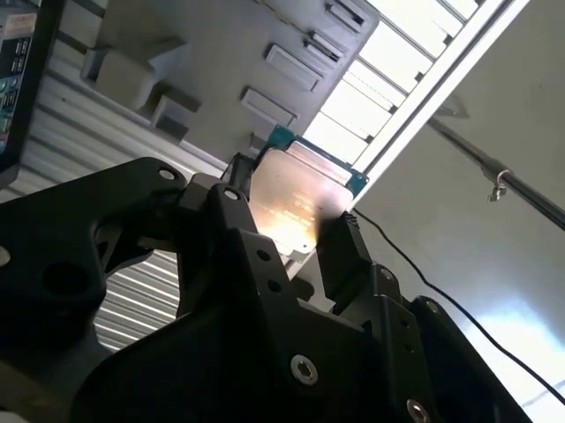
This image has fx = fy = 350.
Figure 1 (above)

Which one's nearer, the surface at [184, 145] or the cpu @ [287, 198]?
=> The cpu @ [287, 198]
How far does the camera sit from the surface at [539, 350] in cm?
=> About 193.2 cm
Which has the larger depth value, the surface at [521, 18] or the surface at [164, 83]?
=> The surface at [521, 18]
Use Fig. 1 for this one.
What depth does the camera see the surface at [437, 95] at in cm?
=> About 36.5 cm
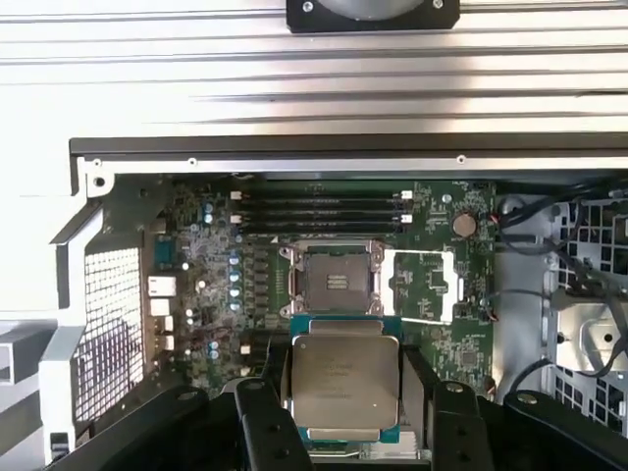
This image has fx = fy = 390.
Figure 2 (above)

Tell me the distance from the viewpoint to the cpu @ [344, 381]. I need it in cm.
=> About 15.5 cm
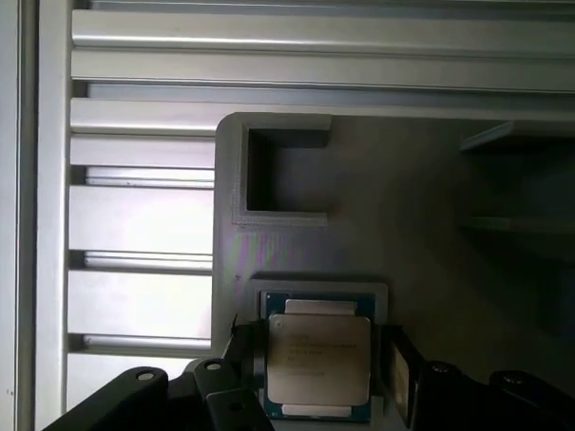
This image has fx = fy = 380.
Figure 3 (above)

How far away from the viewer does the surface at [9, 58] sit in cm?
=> About 17.2 cm
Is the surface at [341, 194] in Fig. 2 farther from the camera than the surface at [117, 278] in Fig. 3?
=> Yes
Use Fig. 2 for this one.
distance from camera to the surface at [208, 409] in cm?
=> About 10.3 cm
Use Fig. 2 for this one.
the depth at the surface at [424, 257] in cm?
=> About 35.0 cm
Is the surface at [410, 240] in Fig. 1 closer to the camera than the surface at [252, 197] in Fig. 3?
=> No
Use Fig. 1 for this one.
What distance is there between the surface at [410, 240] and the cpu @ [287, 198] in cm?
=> About 148.6 cm
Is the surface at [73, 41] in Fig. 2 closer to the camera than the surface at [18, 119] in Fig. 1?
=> Yes
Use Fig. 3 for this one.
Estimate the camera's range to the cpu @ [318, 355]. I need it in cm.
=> About 15.3 cm
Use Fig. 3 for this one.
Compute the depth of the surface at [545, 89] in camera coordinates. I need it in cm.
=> About 16.8 cm
